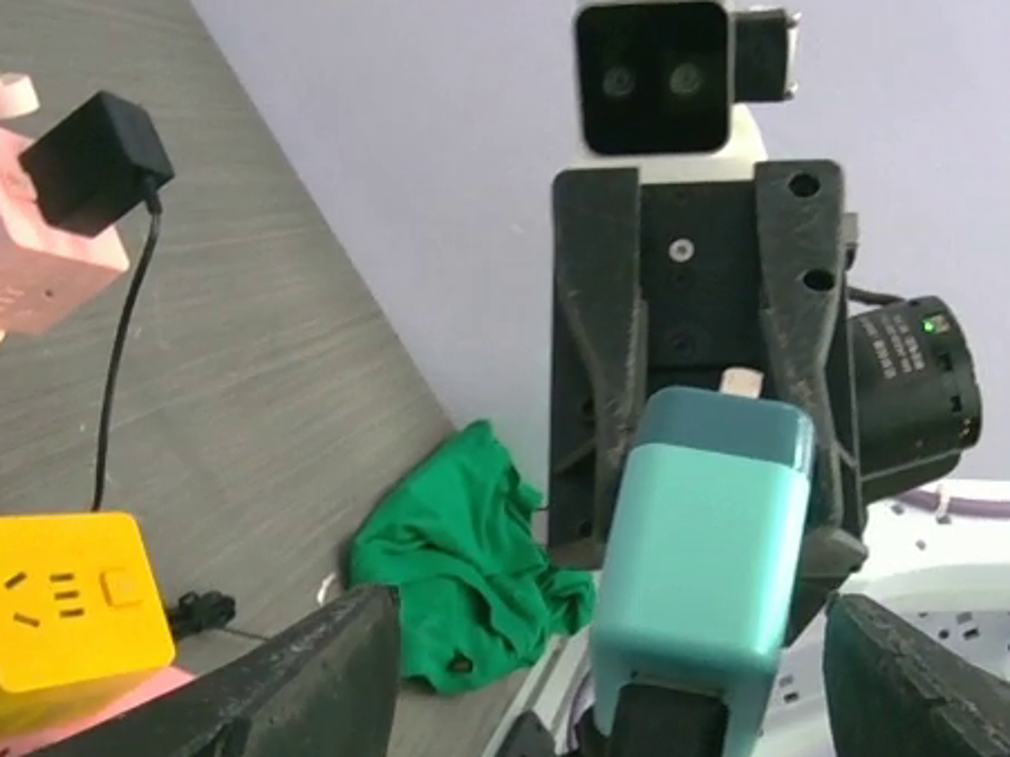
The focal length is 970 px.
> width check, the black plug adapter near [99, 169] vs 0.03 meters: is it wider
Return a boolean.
true
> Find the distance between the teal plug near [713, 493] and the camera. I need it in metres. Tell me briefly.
The depth is 0.133 meters.
